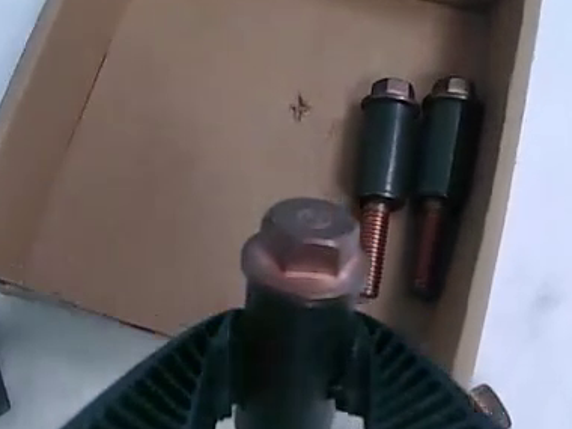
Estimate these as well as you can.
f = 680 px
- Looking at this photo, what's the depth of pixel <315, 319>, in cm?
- ~10.9 centimeters
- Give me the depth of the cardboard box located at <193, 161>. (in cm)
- ~25.1 centimeters
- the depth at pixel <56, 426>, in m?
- ~0.227 meters
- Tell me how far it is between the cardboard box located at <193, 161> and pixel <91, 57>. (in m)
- ~0.056 meters
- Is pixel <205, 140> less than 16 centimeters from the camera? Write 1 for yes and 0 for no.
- 0
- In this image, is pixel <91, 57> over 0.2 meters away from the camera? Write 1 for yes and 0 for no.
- 1
